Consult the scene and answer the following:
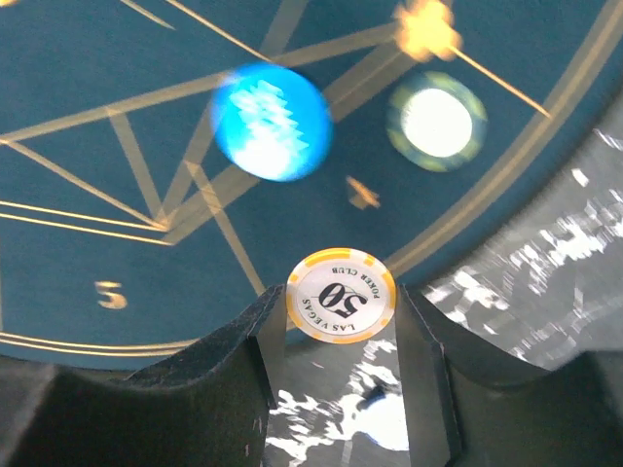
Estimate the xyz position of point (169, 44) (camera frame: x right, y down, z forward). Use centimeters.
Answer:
(-6.2, -8.4, 19.2)

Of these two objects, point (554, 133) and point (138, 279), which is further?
point (138, 279)

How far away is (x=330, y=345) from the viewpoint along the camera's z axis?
0.788 feet

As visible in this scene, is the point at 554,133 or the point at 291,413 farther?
the point at 291,413

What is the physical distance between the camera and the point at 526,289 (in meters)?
0.21

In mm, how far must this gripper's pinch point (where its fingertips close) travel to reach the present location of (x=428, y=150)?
84

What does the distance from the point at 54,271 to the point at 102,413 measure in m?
0.23

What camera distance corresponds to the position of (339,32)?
0.592 ft

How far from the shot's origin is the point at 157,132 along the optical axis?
8.15 inches

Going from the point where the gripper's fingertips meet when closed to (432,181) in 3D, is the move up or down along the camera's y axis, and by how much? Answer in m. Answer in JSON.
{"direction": "up", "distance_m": 0.045}

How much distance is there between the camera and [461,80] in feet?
0.59

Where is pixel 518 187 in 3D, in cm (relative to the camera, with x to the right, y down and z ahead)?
(9.8, -2.2, 19.2)

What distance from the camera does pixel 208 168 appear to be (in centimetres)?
20.9

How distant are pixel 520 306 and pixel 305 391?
5.27 inches

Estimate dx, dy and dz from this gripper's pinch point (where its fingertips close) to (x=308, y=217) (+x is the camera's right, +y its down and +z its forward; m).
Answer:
(-0.013, -0.028, 0.062)

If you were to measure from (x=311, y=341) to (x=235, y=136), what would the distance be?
0.387ft

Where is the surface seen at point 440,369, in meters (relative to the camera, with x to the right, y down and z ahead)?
(0.023, 0.024, 0.072)

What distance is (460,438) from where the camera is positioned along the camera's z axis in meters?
0.06

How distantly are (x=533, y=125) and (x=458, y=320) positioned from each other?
10.7 cm

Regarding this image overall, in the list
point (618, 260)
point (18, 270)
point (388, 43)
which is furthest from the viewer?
point (18, 270)

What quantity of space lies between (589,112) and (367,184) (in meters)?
0.10

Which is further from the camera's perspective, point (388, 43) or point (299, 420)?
point (299, 420)

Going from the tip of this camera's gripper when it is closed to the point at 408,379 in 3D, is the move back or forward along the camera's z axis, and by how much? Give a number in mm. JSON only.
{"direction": "back", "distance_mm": 49}

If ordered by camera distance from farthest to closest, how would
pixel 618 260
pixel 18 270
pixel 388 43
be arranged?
pixel 18 270 > pixel 618 260 > pixel 388 43

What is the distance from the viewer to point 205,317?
0.24 meters

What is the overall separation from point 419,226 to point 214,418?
0.16m

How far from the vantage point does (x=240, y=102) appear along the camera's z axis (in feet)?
0.63
